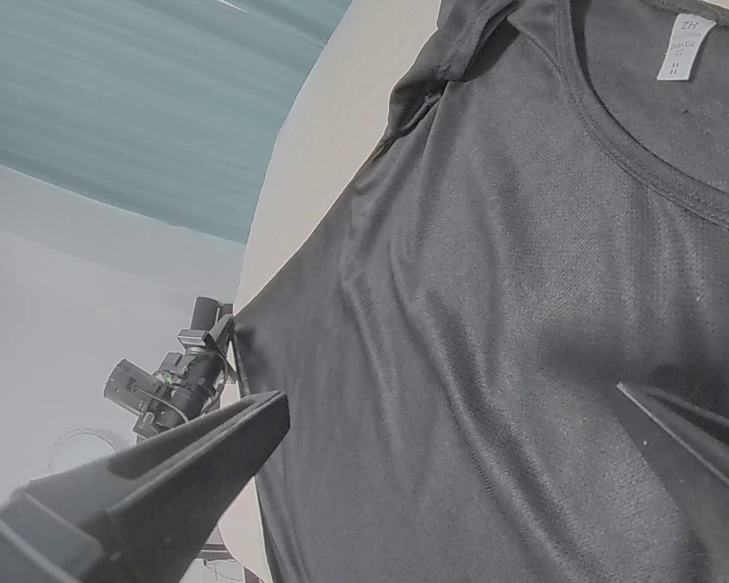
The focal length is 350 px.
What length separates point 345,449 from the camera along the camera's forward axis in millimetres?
266

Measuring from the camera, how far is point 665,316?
89 mm

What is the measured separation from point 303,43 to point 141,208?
1.653 meters

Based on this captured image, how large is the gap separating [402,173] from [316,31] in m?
1.483

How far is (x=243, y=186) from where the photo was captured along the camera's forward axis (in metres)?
2.171

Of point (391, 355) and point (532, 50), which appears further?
point (391, 355)

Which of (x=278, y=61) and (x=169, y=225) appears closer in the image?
(x=278, y=61)

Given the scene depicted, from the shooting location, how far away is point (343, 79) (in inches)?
23.51

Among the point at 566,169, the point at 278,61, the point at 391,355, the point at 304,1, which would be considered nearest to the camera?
the point at 566,169

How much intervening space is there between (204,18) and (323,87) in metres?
1.030

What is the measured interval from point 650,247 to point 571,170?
5.4 centimetres

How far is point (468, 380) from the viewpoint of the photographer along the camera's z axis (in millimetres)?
169

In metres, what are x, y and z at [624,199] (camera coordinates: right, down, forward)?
(0.098, -0.032, 0.106)

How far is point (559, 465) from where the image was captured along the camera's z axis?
0.117 metres

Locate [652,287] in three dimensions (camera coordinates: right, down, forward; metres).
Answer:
(0.096, 0.003, 0.094)

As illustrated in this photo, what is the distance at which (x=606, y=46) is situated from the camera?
111mm

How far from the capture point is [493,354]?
15.7 cm

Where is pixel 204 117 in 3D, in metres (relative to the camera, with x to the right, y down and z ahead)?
(-0.899, -0.886, 1.699)

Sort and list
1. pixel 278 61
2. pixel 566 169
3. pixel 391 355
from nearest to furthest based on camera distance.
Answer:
pixel 566 169
pixel 391 355
pixel 278 61

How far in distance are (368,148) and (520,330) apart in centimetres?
28.4

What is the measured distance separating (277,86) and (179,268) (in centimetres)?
142.9

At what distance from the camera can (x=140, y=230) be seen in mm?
2259

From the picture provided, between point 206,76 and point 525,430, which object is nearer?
point 525,430
